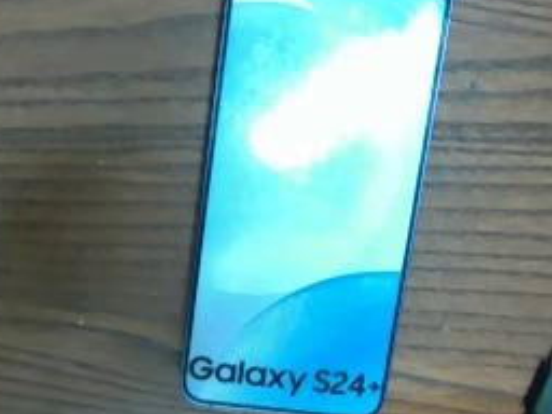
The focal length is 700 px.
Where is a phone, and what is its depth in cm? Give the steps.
Location: (335, 24)
Opposite edges: (205, 173), (416, 203)
Size in pixels = √((416 - 205)² + (203 - 173)²) = 213 px
Real size ≈ 7.5 cm
Distance = focal length × real size / size in pixels = 700 × 7.5 / 213 = 24.6 cm
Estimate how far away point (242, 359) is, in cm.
25.3
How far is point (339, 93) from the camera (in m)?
0.238
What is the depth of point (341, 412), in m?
0.257
